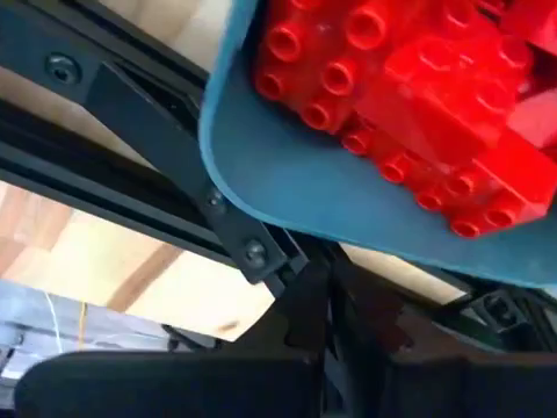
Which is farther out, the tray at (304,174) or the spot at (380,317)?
I think the tray at (304,174).
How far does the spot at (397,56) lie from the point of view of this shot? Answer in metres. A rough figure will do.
Roughly 0.09 m from the viewpoint.
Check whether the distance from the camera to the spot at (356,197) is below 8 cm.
Nope
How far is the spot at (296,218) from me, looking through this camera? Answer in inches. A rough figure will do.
It's roughly 4 in from the lens.
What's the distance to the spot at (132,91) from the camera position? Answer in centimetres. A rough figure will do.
That's 11 cm.
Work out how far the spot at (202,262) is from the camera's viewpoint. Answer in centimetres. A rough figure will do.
22 cm from the camera.
